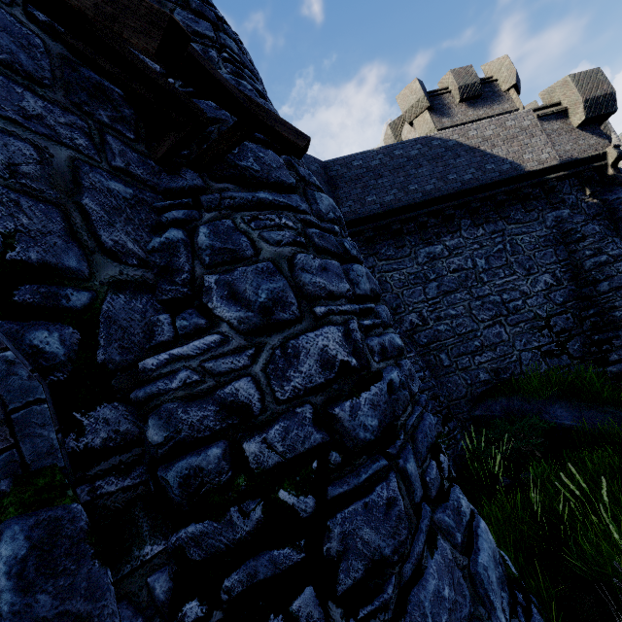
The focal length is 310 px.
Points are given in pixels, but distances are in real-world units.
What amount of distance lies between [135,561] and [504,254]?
41.3 feet

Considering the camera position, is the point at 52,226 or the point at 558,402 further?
the point at 558,402

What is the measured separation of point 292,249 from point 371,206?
906 centimetres

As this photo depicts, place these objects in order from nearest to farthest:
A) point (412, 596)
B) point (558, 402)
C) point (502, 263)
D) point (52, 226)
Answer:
point (52, 226)
point (412, 596)
point (558, 402)
point (502, 263)

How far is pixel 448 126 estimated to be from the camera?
16.6 meters

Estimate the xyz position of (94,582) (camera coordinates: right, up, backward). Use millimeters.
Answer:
(-919, -1154, -1321)

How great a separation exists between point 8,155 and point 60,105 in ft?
2.32

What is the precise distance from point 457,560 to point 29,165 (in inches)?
171

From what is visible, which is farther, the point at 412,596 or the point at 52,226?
the point at 412,596

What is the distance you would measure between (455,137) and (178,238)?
1250 centimetres

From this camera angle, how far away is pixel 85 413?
1.69 meters

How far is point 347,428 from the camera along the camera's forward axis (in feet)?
7.33

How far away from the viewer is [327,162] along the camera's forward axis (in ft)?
37.0

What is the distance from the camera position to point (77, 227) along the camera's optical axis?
6.66ft

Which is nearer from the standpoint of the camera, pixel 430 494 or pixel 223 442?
pixel 223 442

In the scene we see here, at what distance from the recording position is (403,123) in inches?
725

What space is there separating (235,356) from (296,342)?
1.51 feet

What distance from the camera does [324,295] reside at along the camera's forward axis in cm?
259

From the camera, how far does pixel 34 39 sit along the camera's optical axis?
2.27m

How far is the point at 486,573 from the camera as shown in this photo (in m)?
2.79

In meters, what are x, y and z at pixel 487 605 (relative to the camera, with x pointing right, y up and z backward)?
(1.48, -2.47, -2.60)

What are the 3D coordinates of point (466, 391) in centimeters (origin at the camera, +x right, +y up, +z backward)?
(496, -255, -988)

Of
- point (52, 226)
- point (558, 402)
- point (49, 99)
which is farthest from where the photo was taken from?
point (558, 402)
